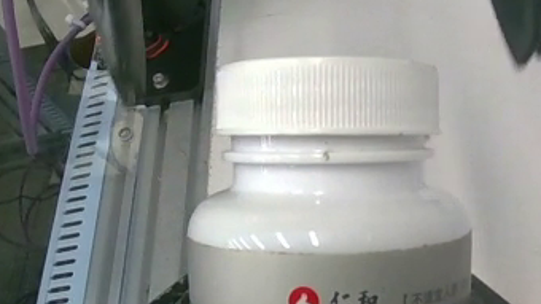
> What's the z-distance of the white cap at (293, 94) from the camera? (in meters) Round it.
Maybe 0.09 meters.
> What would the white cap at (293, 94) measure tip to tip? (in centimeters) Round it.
close to 4 centimeters
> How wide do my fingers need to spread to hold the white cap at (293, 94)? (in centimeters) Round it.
I'd estimate 1 centimeter.
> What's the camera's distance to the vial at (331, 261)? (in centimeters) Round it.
9 centimeters or so.
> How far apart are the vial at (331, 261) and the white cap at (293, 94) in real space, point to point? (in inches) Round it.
They're about 1 inch apart.
